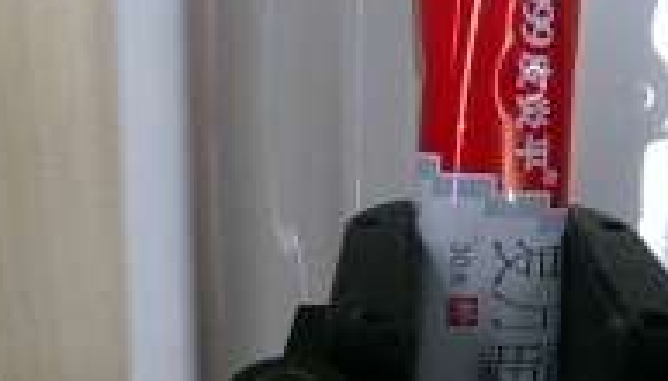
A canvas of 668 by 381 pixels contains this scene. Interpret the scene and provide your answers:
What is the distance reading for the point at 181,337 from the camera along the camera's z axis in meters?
0.22

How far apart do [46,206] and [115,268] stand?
0.03m

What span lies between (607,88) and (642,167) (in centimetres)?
2.4

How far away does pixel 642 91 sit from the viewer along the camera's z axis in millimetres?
195

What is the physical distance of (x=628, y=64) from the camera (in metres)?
0.19

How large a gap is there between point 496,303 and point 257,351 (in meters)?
0.15

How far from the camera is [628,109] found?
19.6cm

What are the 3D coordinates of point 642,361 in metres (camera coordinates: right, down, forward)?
(0.028, 0.015, 0.065)

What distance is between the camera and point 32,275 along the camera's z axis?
0.22 m

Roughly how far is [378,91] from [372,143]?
0.01 metres

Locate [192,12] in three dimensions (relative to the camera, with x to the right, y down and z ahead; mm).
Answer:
(-37, -47, 204)

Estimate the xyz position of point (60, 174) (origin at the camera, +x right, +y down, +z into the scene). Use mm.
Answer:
(-74, -4, 214)

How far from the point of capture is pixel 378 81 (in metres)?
0.20

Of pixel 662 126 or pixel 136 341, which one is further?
pixel 136 341

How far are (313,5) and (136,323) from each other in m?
0.10

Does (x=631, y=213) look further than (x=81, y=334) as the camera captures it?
No

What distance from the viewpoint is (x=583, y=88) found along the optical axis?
0.641 feet

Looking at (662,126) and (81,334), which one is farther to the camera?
(81,334)

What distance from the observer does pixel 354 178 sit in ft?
0.68

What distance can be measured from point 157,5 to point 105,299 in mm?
83

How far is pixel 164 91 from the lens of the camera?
0.681 ft
